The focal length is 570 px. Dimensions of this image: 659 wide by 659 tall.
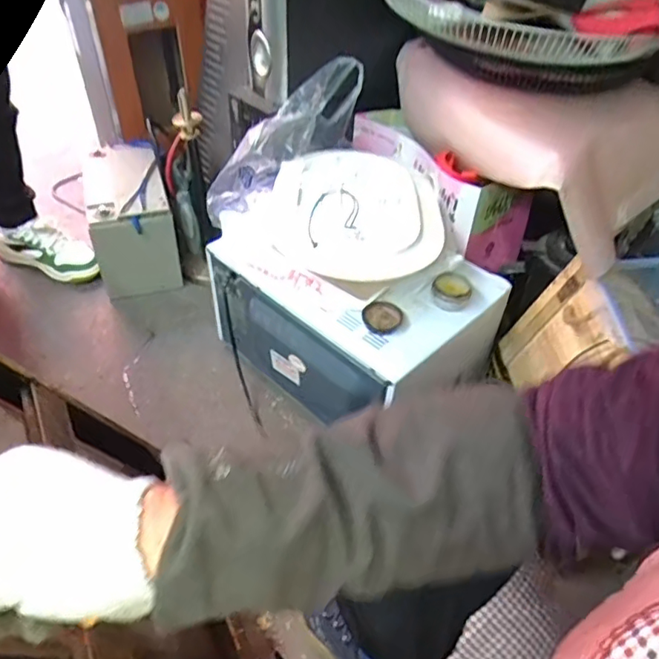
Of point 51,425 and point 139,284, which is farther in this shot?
point 139,284

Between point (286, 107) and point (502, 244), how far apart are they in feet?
1.623

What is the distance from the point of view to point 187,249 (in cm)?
137.6

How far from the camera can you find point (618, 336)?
0.768 m

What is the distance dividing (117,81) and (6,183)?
1.127ft

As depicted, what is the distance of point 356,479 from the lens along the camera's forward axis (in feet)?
0.997

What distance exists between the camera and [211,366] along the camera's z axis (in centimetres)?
115.2

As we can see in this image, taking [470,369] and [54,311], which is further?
[54,311]

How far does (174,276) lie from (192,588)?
1.098 meters

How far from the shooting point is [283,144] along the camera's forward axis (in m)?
1.051

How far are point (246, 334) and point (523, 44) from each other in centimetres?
65.2

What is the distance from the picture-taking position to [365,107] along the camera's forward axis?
124.5 centimetres

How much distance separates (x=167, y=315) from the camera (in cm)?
126.6

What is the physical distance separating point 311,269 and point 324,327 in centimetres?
9.6

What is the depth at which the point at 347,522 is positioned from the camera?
0.301 metres

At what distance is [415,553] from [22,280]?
1320 mm

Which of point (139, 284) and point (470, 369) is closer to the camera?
point (470, 369)

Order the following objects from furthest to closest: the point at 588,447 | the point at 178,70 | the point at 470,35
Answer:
the point at 178,70 → the point at 470,35 → the point at 588,447

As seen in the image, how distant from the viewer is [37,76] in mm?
1823

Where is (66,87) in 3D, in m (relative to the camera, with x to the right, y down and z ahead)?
(-0.829, -0.761, 1.797)

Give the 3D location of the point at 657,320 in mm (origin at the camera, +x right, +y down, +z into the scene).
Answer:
(491, -14, 854)

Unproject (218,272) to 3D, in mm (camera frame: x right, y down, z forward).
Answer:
(-204, -104, 1048)

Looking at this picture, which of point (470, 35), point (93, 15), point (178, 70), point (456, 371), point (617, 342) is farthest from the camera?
point (178, 70)
